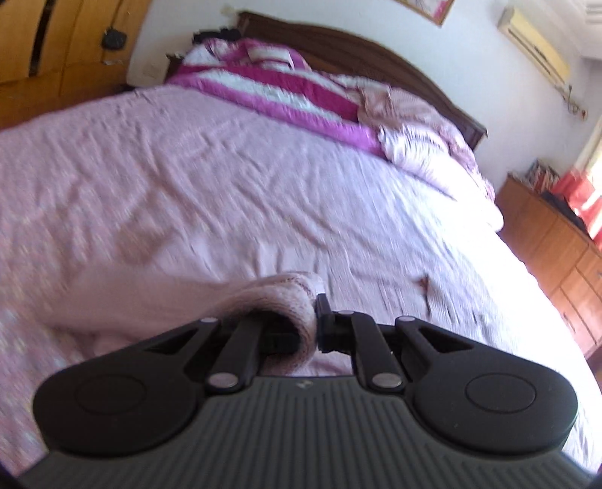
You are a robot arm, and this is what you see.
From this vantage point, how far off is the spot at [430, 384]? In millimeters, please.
Somewhere near 53 millimeters.
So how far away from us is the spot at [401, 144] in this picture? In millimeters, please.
Somewhere near 1150 millimeters.
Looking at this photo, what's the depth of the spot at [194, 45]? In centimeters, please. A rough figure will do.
Estimated at 154 centimeters.
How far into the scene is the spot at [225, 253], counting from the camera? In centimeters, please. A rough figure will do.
Estimated at 29 centimeters.
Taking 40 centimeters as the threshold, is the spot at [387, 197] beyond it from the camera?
yep
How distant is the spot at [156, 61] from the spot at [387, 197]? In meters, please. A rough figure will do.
I'd say 2.27 meters.
